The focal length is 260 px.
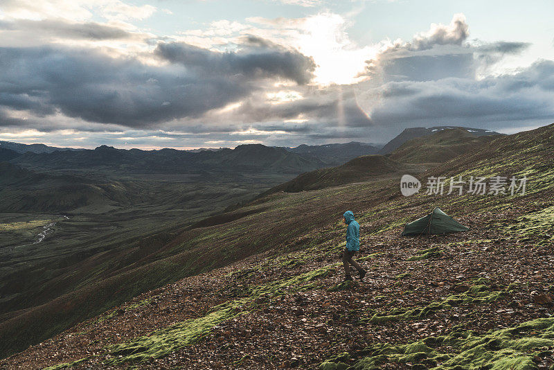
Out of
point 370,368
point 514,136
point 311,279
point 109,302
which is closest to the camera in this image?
point 370,368

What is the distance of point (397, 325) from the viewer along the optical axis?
10.7 m

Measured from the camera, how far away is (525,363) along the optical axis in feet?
21.7

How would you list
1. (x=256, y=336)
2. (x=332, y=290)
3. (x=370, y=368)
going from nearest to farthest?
(x=370, y=368) < (x=256, y=336) < (x=332, y=290)

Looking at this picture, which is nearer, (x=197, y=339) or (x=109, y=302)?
(x=197, y=339)

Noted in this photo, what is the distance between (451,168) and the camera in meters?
54.0

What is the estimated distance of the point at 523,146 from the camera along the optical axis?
45531mm

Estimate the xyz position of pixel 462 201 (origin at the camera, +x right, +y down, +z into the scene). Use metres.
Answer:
(22.19, 2.03, 31.20)

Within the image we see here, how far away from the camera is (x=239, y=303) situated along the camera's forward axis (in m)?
17.3

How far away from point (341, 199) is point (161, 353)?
5470cm

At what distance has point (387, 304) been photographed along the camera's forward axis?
12281 millimetres

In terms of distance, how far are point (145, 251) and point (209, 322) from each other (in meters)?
70.2

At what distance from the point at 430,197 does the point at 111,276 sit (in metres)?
66.6

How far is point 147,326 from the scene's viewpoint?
57.9ft

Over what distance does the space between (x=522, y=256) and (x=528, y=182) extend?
71.0 ft

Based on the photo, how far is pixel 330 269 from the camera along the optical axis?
18.9 m

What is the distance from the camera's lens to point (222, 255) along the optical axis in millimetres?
42438

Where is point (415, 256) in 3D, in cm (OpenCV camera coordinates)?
(946, 488, 1775)

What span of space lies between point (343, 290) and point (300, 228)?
27.2 m

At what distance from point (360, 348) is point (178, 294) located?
1737 centimetres

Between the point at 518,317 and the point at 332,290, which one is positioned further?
the point at 332,290

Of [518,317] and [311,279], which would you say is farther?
[311,279]

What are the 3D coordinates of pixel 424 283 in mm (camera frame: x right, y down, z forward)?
(7704, 5106, 13570)
